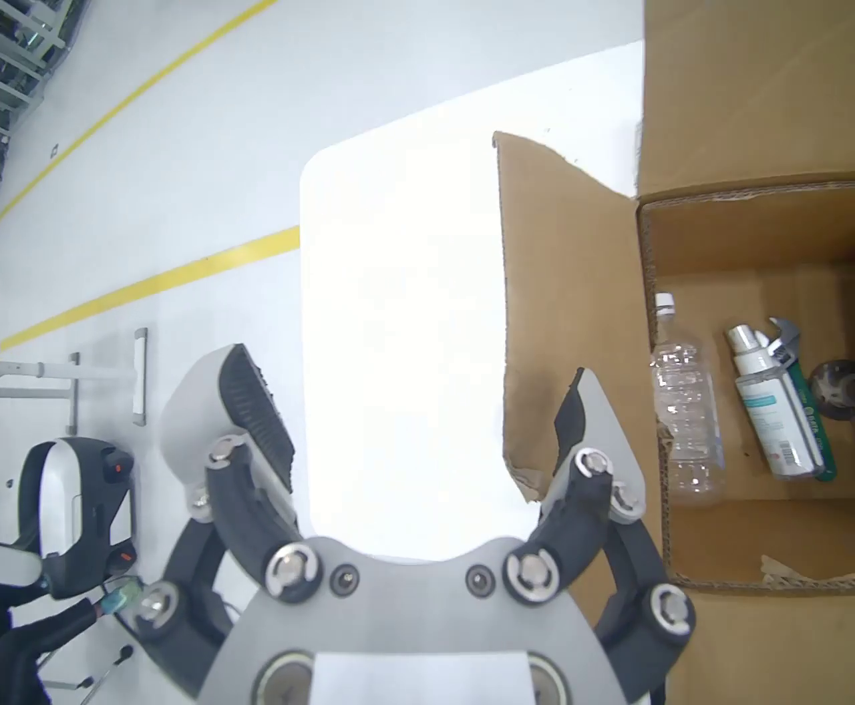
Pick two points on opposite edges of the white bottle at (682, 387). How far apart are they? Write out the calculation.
True size ≈ 19.1 cm
Edge pixels: (668, 293), (700, 504)
Size in the image = sqrt((700 - 668)^2 + (504 - 293)^2) = 213 px
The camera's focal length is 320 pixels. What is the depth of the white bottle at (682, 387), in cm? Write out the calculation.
Distance from the camera = focal length * true size / size in the image = 320 * 19.1 / 213 = 28.7 cm
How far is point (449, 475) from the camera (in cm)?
34.7
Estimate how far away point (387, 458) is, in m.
0.377
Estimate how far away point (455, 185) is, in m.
0.343
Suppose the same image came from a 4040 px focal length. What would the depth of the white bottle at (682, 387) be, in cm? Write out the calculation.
Distance from the camera = focal length * true size / size in the image = 4040 * 19.1 / 213 = 362.3 cm
